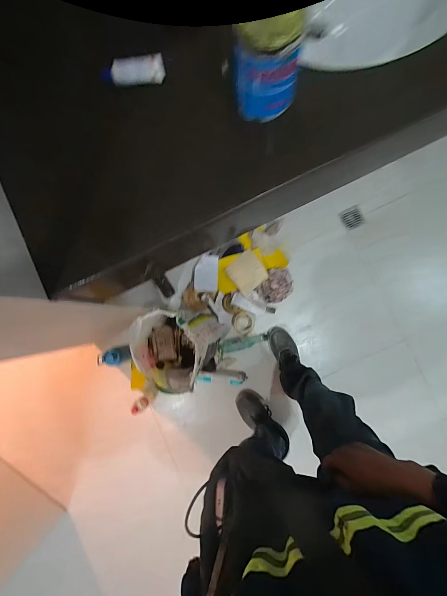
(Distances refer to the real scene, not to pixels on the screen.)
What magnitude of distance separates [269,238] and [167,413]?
98.0 cm

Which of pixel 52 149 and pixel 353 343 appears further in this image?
pixel 353 343

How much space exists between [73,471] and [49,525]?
0.243m

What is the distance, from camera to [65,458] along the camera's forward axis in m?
1.343

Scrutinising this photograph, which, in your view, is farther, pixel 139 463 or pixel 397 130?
pixel 139 463

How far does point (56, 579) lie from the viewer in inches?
46.10

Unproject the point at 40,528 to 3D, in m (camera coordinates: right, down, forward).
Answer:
(-0.859, 1.085, 1.251)

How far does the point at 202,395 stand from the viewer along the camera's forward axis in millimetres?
1262

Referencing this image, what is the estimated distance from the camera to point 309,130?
824 millimetres

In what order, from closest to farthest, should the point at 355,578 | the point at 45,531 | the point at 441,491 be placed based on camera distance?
the point at 355,578, the point at 441,491, the point at 45,531

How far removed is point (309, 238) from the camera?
51.08 inches

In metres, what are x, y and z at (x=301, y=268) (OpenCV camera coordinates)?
(0.388, -0.145, 1.315)

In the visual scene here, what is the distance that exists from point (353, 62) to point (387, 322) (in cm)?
102.8

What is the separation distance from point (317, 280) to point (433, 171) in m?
0.915

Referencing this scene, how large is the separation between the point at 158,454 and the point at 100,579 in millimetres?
578

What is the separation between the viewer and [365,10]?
0.639 meters

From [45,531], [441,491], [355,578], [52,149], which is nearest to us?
[355,578]

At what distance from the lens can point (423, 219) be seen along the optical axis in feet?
4.894

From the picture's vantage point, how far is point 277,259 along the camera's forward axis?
4.139 feet

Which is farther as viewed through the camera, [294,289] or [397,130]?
[294,289]

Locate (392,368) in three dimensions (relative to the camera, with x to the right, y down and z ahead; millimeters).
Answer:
(798, 334, 1256)

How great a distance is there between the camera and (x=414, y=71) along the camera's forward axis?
612 millimetres

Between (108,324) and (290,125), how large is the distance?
113.4cm
